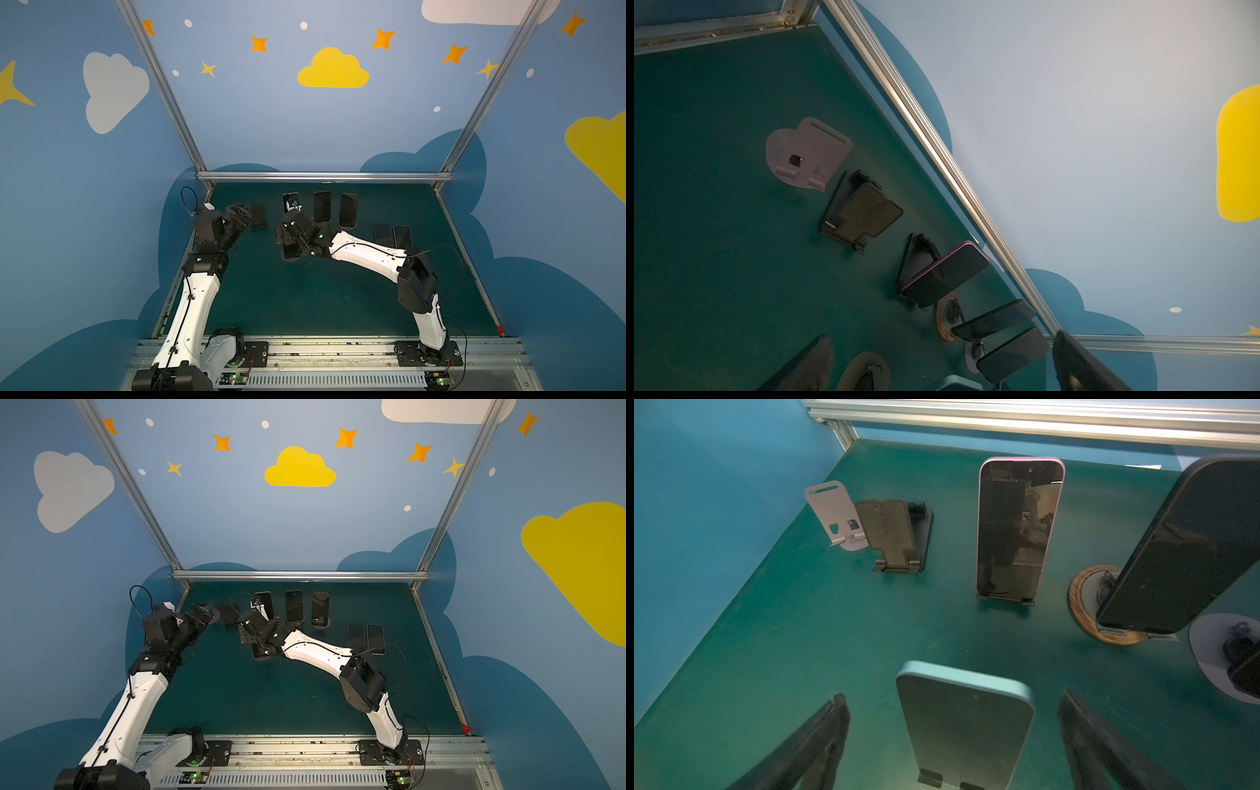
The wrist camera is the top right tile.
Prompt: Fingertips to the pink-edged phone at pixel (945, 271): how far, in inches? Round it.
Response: 10 inches

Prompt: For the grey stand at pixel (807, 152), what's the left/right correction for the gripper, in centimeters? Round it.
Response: left by 16 centimeters

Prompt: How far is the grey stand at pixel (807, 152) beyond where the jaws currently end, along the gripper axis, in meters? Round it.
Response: 0.20 meters

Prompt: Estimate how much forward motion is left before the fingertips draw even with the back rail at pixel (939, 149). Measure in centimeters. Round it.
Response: 40 centimeters

